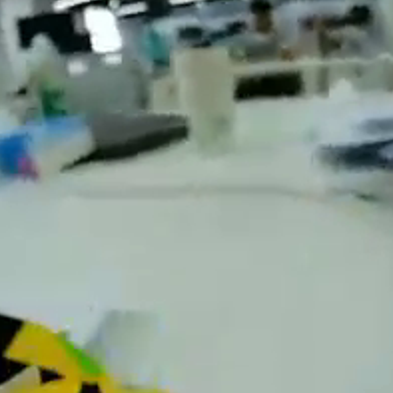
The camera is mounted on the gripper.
Seen from the camera, pixel <280, 162> lies at a depth of 455 millimetres.
From pixel <196, 68> to pixel <212, 392> it is 423 millimetres.
Measured point to point, pixel <54, 21> and pixel <280, 162> are 3858 millimetres apart.
Checking pixel <328, 5> against pixel <210, 332>, the one with less depth is pixel <210, 332>.
Seen from the camera, pixel <196, 68> lies at a depth of 507 millimetres.
